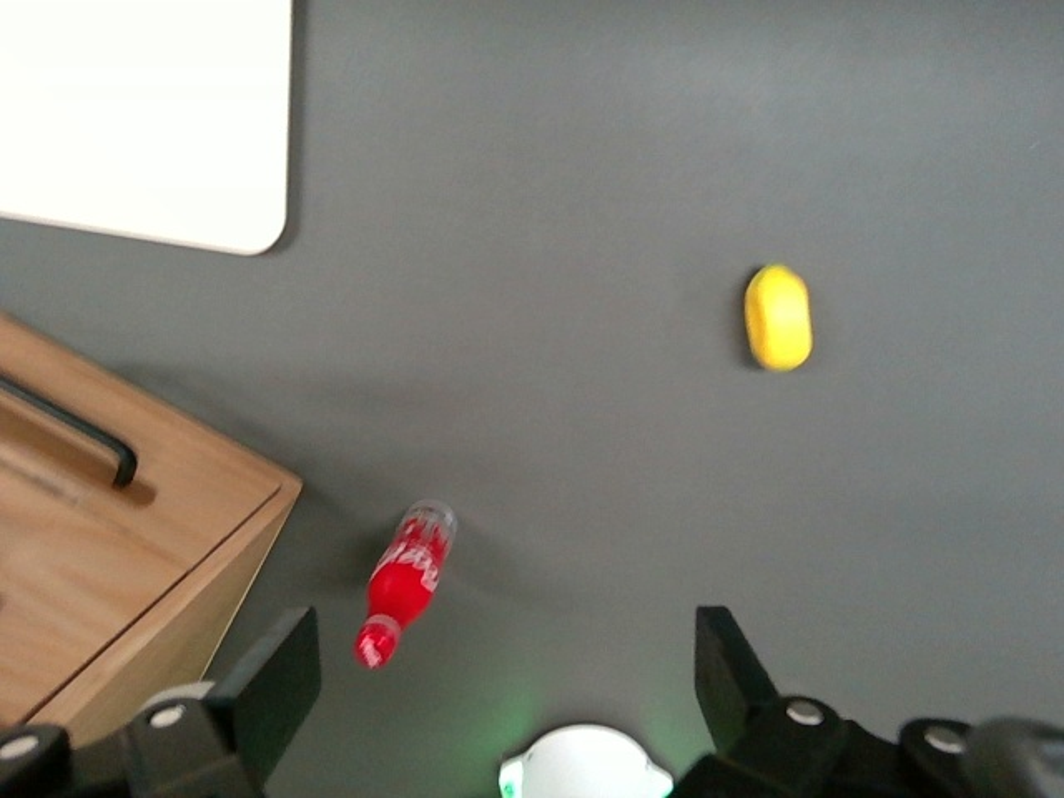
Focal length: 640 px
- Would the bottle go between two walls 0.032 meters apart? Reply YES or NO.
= NO
